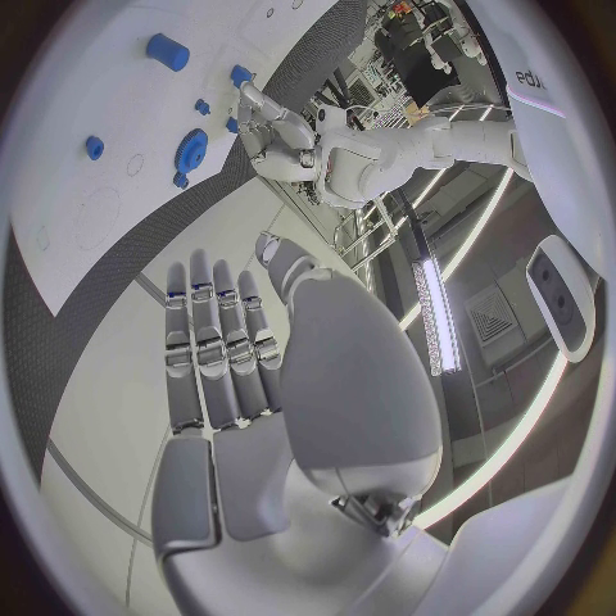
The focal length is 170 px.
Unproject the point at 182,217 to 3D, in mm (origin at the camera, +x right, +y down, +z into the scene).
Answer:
(-303, -185, 361)

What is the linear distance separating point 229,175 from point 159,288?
539 mm

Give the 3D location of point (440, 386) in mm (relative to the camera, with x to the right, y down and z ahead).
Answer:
(2112, 960, 2059)

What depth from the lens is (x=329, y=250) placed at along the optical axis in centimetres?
136.3

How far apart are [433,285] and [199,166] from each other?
803 millimetres

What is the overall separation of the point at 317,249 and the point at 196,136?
3.955 ft

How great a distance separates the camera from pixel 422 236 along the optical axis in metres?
0.62

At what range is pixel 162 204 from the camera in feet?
0.75

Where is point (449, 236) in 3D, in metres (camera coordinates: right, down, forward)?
(2.701, -1.048, 2.409)

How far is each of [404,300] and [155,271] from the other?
3.22 metres

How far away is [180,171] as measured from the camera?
20.2 cm

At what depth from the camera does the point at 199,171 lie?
281mm

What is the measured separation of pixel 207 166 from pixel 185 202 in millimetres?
86

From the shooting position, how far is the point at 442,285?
0.54m

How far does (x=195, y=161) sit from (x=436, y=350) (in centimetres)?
79.8

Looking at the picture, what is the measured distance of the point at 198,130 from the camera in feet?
0.60

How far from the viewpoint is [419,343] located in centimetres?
236.8

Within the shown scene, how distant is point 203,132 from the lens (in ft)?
0.62
